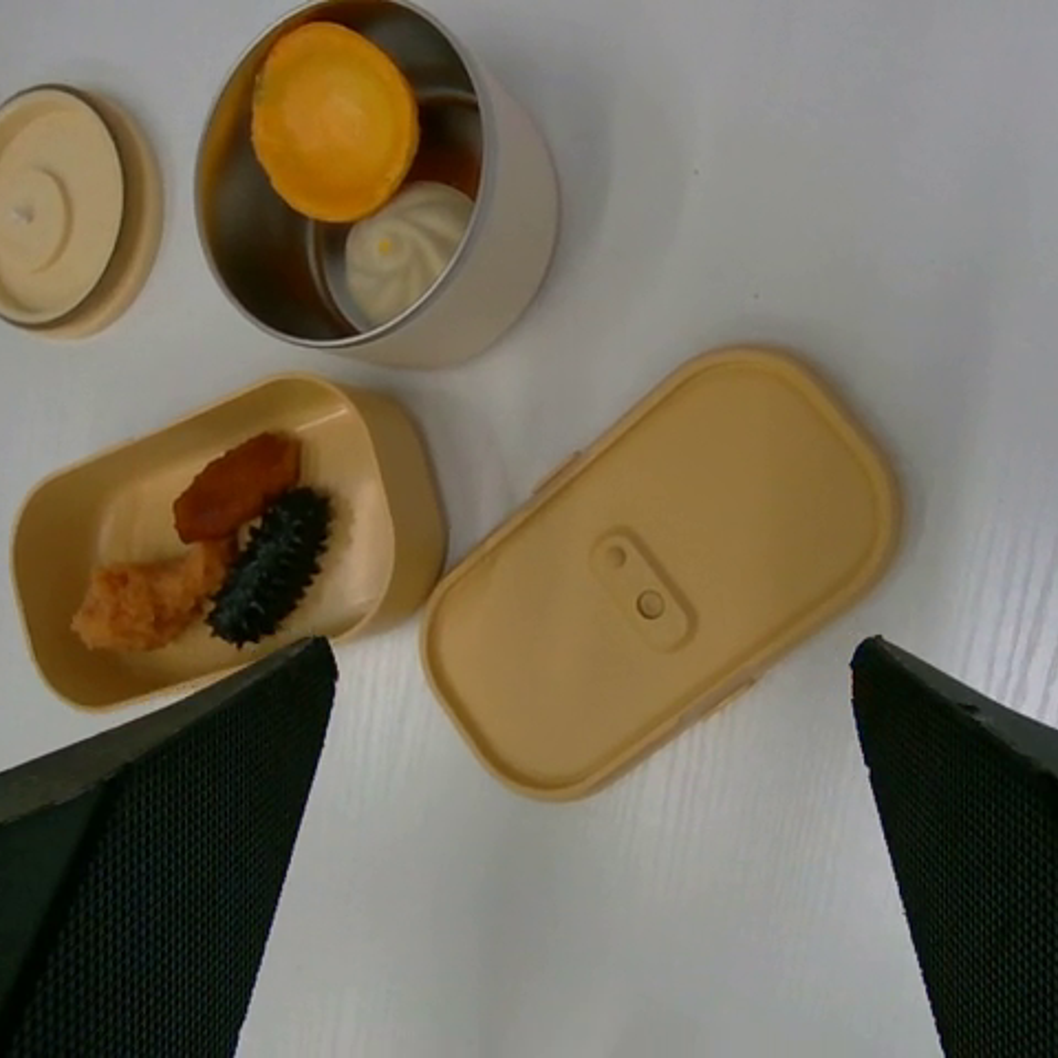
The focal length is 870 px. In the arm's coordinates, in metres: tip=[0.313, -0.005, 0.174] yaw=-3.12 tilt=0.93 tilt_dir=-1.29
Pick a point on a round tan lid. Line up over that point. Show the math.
Round tan lid: at (42, 203)
Spot straight below the gripper: (737, 601)
Offset right in the picture: about -0.321 m
Offset up in the picture: about 0.174 m
Picture right, in the arm's axes = (cos(yaw), sin(yaw)) = (cos(-3.12), sin(-3.12)) = (-1.000, -0.022)
Picture up, in the arm's axes = (-sin(yaw), cos(yaw)) = (0.022, -1.000)
Move = offset right * picture right + offset up * picture up = -0.321 * (-1.000, -0.022) + 0.174 * (0.022, -1.000) = (0.325, -0.167) m
Target = tip + move = (0.313, -0.005) + (0.325, -0.167) = (0.638, -0.172) m
Length of the move = sqrt(0.325^2 + (-0.167)^2) = 0.365 m
Lined up to begin with (within 0.02 m)? 0.365 >= 0.02, so no
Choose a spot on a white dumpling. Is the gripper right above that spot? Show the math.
White dumpling: at (400, 247)
Spot straight below the gripper: (737, 601)
Offset right in the picture: about -0.111 m
Offset up in the picture: about 0.120 m
Picture right, in the arm's axes = (cos(yaw), sin(yaw)) = (cos(-3.12), sin(-3.12)) = (-1.000, -0.022)
Picture up, in the arm's axes = (-sin(yaw), cos(yaw)) = (0.022, -1.000)
Move = offset right * picture right + offset up * picture up = -0.111 * (-1.000, -0.022) + 0.120 * (0.022, -1.000) = (0.114, -0.118) m
Target = tip + move = (0.313, -0.005) + (0.114, -0.118) = (0.427, -0.123) m
Length of the move = sqrt(0.114^2 + (-0.118)^2) = 0.164 m
Lined up (within 0.02 m)? 0.164 >= 0.02, so no
